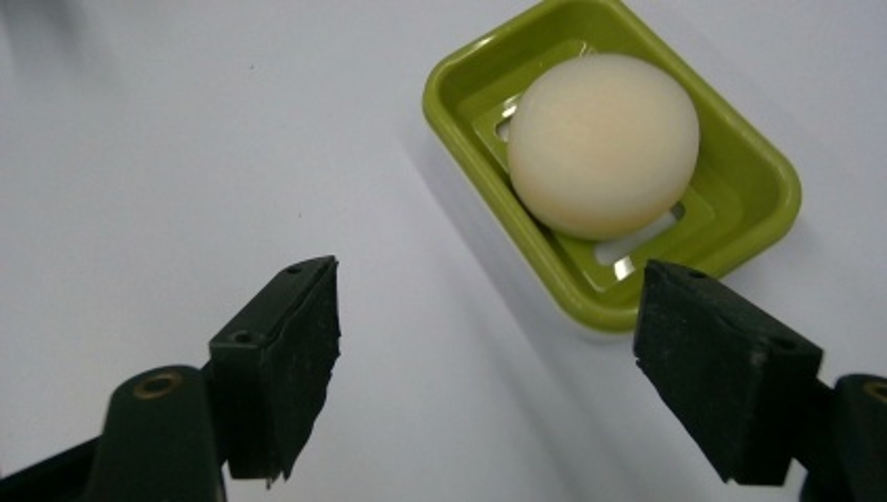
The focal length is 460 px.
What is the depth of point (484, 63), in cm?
18.9
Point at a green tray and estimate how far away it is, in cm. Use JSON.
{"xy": [737, 208], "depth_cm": 17.1}
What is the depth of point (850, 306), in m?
0.164
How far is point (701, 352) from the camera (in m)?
0.075
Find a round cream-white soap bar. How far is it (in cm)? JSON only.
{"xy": [605, 122], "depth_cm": 14.9}
